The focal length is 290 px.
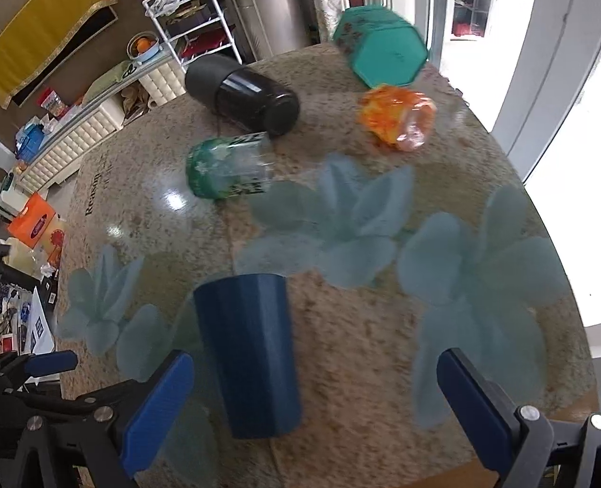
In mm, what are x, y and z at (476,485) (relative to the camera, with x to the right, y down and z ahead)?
(148, 203, 147)

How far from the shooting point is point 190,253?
0.29m

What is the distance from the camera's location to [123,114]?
1.59 metres

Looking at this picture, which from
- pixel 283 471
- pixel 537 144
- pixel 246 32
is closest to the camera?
pixel 283 471

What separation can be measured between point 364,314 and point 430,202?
0.408 ft

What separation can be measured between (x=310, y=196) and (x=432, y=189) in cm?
12.1

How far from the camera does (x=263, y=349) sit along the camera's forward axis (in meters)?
0.18

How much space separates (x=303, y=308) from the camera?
24.4cm

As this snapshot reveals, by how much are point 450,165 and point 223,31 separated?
62.75 inches

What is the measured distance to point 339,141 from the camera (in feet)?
1.01

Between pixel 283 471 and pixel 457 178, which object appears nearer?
pixel 283 471

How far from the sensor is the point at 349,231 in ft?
0.86

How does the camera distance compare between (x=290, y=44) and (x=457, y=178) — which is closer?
(x=457, y=178)

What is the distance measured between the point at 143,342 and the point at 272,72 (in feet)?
1.34

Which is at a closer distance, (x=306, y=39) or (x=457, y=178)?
(x=457, y=178)

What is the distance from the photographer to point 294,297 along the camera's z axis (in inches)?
9.84

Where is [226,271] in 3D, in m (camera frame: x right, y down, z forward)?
(-0.071, 0.026, 0.274)

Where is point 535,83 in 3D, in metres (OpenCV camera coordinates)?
(0.486, -0.360, 0.394)

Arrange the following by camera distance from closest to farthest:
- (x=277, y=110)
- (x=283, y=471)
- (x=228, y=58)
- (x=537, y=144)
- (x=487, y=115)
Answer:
(x=283, y=471)
(x=277, y=110)
(x=228, y=58)
(x=537, y=144)
(x=487, y=115)

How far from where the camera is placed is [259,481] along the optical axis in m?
0.19

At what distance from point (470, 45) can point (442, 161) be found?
5.721 ft

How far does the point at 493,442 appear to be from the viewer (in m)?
0.06

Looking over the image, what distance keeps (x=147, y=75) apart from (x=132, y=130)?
4.360 feet
